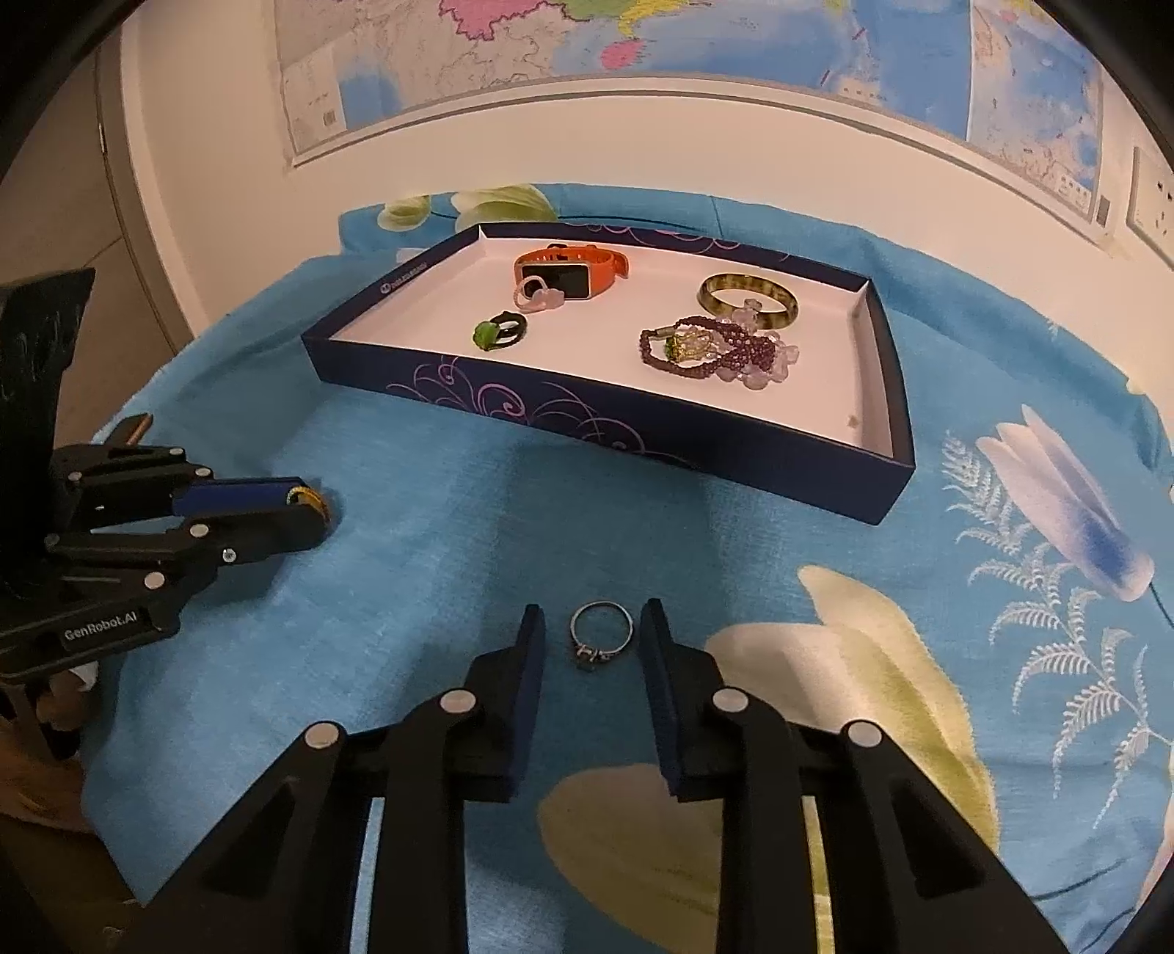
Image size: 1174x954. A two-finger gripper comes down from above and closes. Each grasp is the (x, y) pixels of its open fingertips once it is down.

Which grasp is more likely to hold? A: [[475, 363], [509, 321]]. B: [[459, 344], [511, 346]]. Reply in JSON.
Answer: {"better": "B", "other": "slips"}

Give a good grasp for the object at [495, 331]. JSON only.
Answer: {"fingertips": [[459, 339], [531, 343]]}

